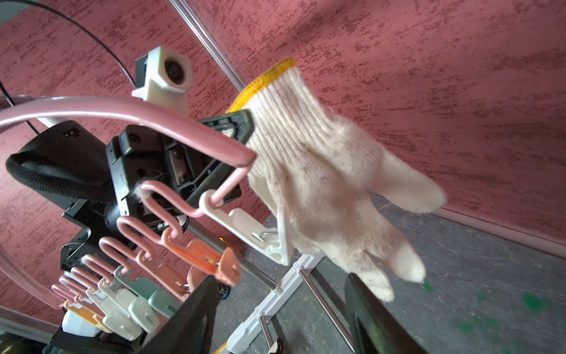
Measured along the approach axis, the fingertips are short of the glove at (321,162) by fifty-eight millimetres.
The gripper's remaining advance to be level with the yellow cuff is seventy-six millimetres.
In the tool frame, the up-or-down offset from the tool line to the glove is thirty-five millimetres up.
To face the yellow cuff head-on, the hand should translate zero millimetres right and eighty-eight millimetres up.
The lateral correction needed for the glove is to the right.
